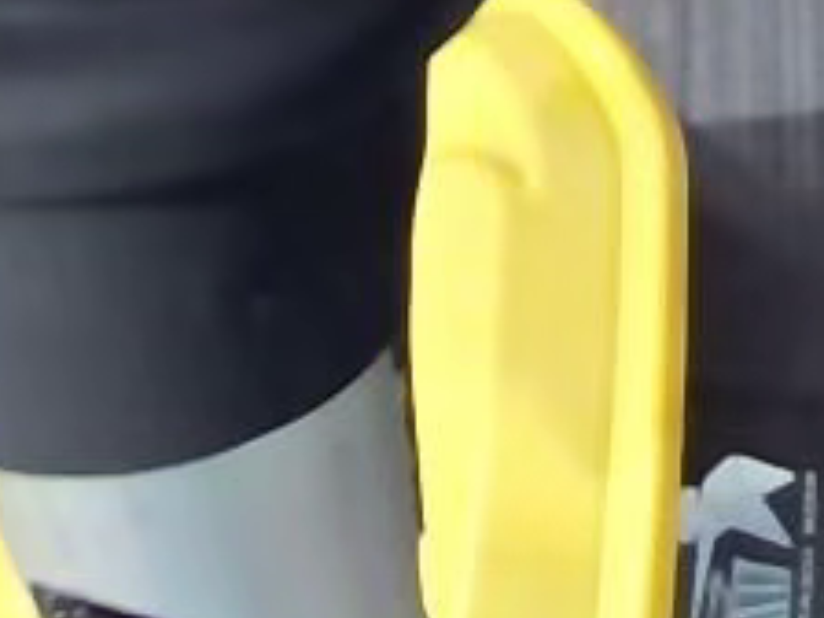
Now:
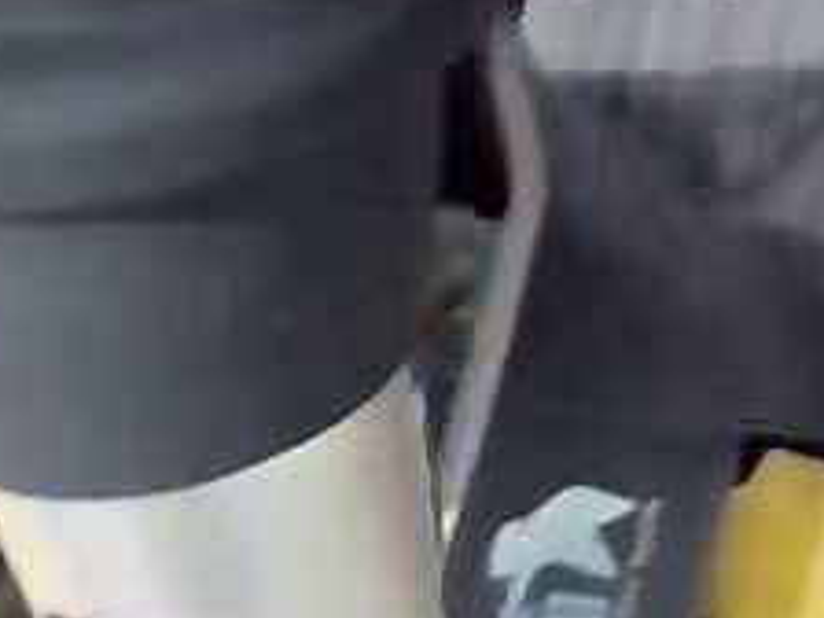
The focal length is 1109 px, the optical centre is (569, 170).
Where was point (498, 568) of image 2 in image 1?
[685, 533]
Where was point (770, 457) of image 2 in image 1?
out of view
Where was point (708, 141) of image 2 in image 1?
[781, 160]
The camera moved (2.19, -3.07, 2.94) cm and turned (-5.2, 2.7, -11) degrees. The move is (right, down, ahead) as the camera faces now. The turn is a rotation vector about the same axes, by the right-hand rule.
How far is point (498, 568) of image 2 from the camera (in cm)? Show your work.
In image 1: (685, 533)
Lens distortion: small
With the camera's turn undone = (685, 533) rotated by (5.2, -2.7, 11) degrees = (571, 434)
Parallax in y = 434 - 568 = -134 px
Pixels from centre = 434 - 170 = 264 px
Depth = (focal length * move down - pixels from centre * move ahead) / parallax = (1109 * (-3.07) - 264 * 2.94) / (-134) = (-3404.63 - 776.16) / (-134) = -4180.79 / (-134) = 31.2 cm
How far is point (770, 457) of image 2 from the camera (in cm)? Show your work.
In image 1: out of view, so can't triangulate
Depth: about 56.4 cm
